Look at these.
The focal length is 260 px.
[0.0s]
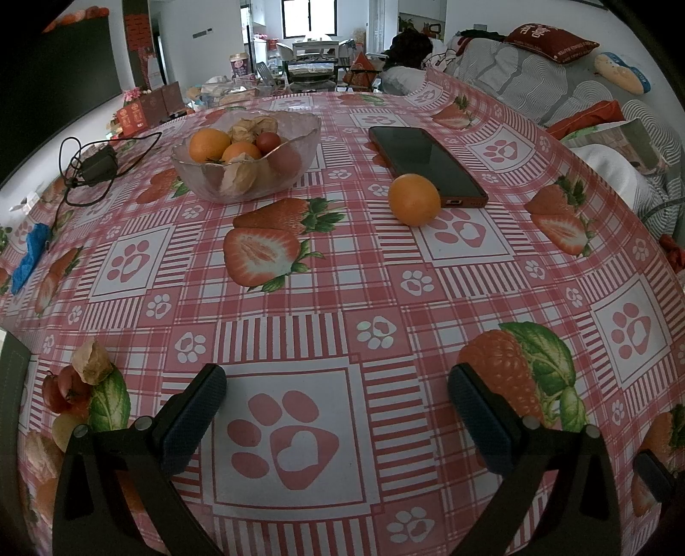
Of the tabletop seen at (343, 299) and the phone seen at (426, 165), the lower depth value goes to the tabletop.
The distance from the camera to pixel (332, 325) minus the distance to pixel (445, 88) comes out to -199 millimetres.
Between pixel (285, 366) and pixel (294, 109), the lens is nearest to pixel (285, 366).
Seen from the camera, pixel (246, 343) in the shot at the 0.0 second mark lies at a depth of 122 millimetres.
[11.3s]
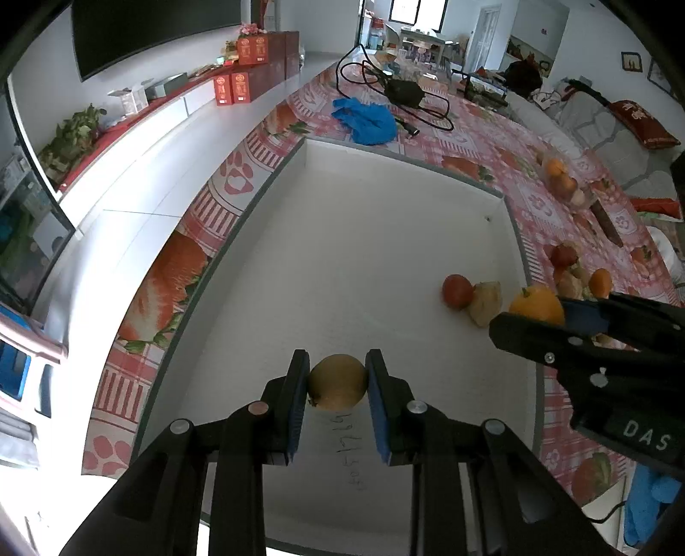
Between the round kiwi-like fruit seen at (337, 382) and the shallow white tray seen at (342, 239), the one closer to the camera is the round kiwi-like fruit.
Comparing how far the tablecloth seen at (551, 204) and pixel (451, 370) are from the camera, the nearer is pixel (451, 370).
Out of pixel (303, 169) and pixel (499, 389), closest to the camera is pixel (499, 389).
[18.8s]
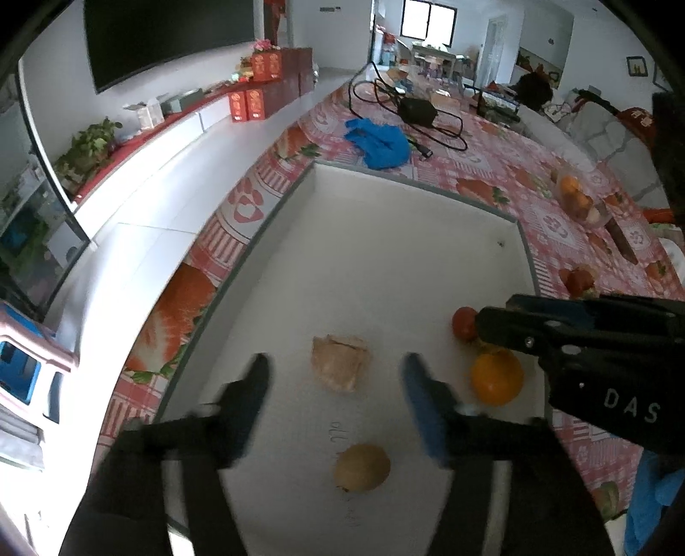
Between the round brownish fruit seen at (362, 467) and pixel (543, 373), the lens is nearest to the round brownish fruit seen at (362, 467).
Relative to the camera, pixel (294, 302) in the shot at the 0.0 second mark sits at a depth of 136 millimetres.
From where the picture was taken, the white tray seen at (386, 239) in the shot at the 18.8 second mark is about 216 millimetres away.
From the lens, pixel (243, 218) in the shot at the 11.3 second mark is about 160 millimetres away.
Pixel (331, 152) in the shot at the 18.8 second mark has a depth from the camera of 308 millimetres.
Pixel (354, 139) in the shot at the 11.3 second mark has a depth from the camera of 282 millimetres.
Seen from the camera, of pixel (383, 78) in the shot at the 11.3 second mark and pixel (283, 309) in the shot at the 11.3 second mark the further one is pixel (383, 78) in the shot at the 11.3 second mark.
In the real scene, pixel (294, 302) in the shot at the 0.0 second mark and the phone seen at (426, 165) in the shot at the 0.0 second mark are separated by 178 millimetres, point to point.
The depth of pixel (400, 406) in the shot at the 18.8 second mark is 141 millimetres.
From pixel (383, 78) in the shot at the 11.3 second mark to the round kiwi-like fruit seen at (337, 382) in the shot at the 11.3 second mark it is 520 millimetres.
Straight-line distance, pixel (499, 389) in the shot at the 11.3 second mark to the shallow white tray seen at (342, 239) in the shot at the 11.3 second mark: 159 millimetres.
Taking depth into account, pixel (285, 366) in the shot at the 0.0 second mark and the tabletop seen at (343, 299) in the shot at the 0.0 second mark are 46 millimetres apart.
